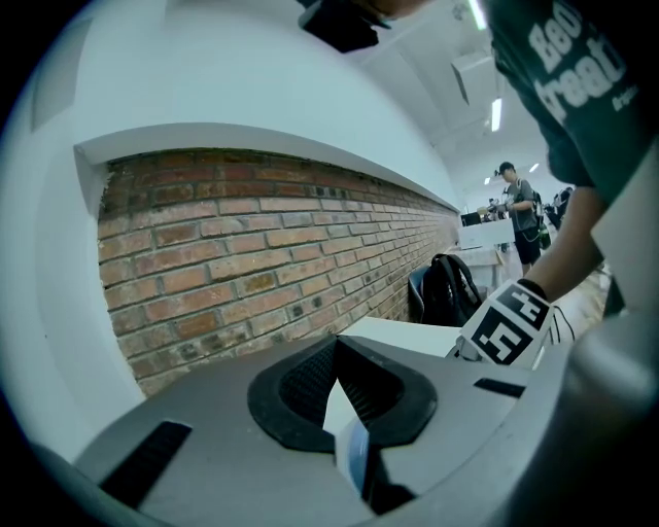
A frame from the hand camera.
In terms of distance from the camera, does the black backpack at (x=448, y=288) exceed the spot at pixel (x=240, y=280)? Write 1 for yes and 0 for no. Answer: 1
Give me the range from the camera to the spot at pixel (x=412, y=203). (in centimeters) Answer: It's 132.3 centimeters away.
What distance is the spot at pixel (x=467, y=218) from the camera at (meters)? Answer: Estimated at 2.847 meters.
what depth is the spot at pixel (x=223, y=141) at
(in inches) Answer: Around 13.2 inches.
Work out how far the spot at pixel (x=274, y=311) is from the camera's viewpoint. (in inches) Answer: About 17.7 inches.
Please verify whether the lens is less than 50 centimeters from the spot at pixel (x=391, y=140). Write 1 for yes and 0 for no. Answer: 0
